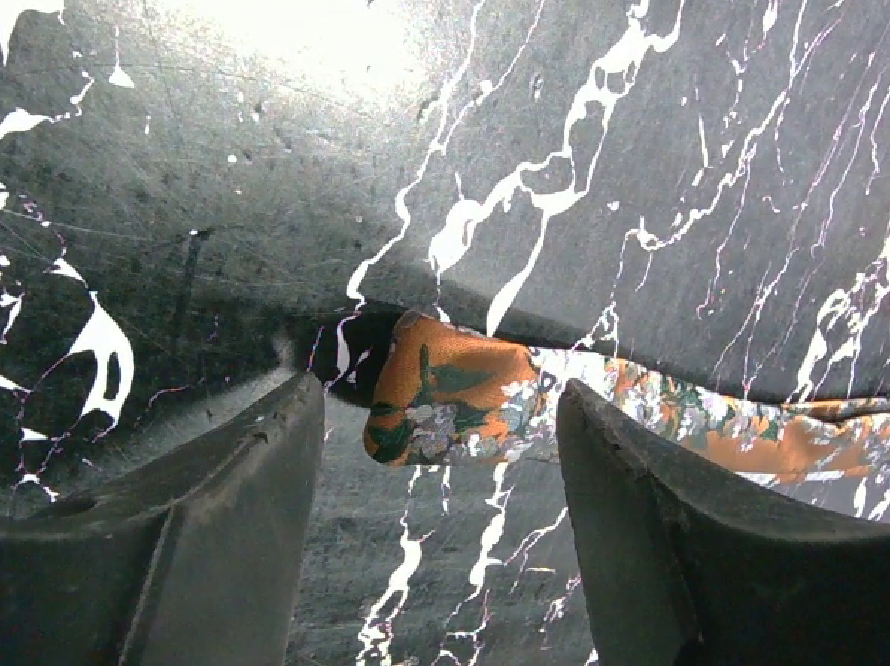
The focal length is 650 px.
the fabric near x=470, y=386 camera distance - 157 mm.
the fabric left/right from fingers - 8 mm right.
